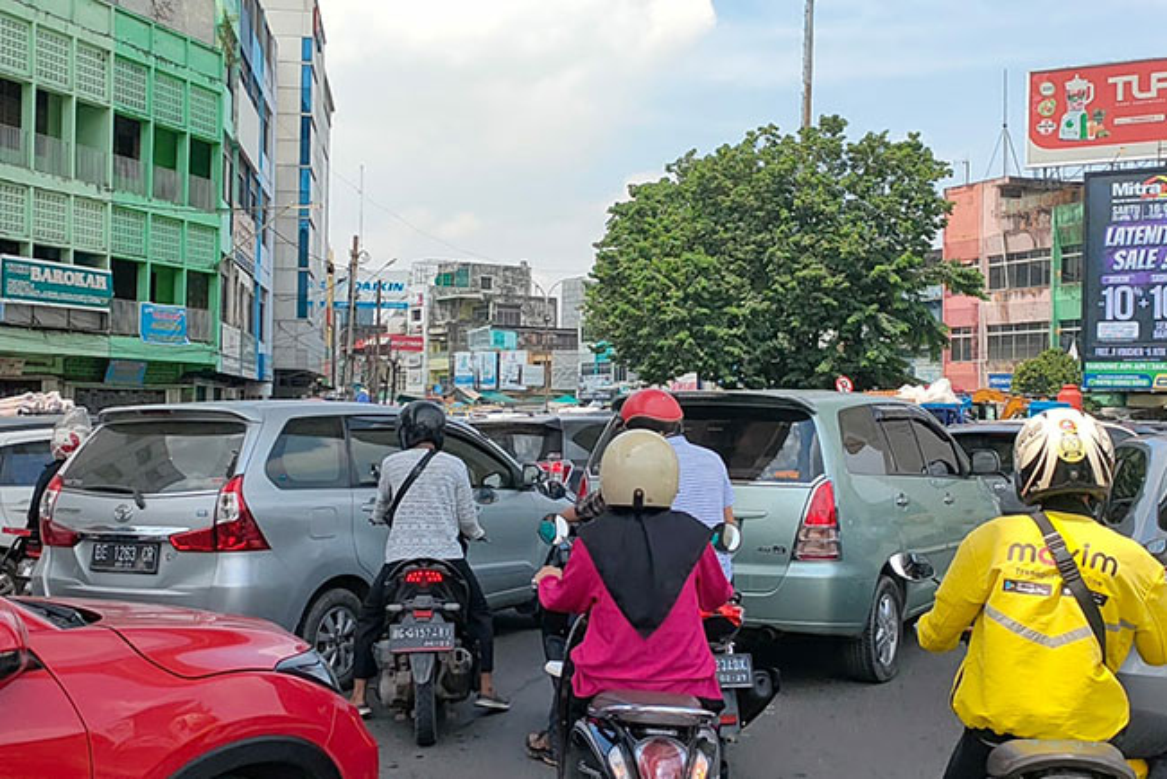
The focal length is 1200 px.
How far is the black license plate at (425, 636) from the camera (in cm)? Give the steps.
Opposite edges: (388, 637), (454, 634)
Actual size ≈ 31.1 cm
Apparent size = √((454 - 388)² + (637 - 634)²) = 66 px
Depth = focal length × actual size / apparent size = 1200 × 31.1 / 66 = 565.5 cm
